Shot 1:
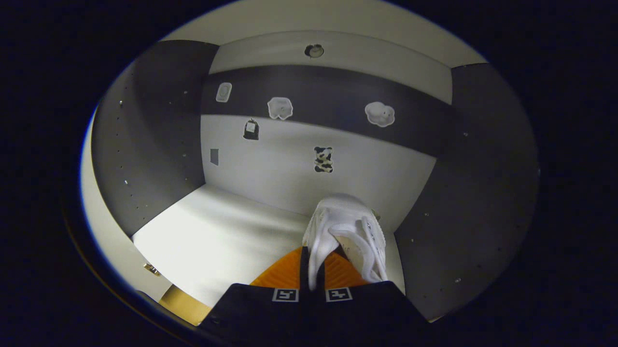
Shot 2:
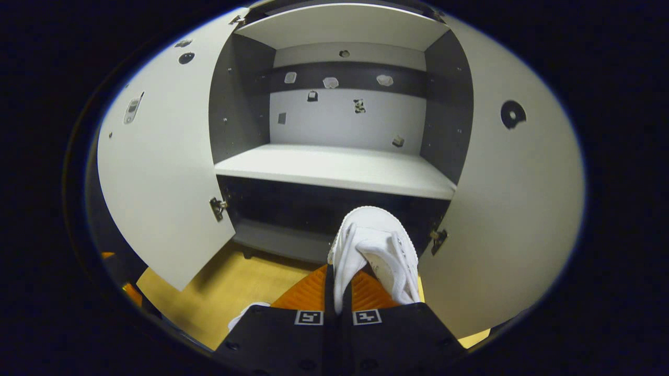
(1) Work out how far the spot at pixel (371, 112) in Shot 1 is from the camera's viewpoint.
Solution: 203 mm
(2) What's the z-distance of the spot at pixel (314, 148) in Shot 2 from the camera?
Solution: 449 mm
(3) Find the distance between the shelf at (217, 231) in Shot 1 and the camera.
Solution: 227 mm
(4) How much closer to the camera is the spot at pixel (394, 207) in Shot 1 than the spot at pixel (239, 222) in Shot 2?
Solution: 139 mm
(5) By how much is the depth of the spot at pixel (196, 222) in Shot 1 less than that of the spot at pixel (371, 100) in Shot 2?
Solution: 182 mm
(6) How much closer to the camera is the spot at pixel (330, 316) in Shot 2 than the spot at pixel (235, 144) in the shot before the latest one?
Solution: 212 mm
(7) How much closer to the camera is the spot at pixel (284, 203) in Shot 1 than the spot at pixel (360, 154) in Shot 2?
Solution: 84 mm
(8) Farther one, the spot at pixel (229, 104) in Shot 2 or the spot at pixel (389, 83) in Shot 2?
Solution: the spot at pixel (389, 83) in Shot 2
